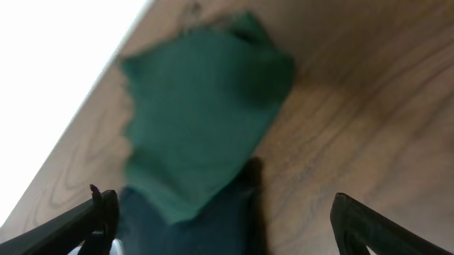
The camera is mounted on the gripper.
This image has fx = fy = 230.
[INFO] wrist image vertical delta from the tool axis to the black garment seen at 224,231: down 8.3 cm
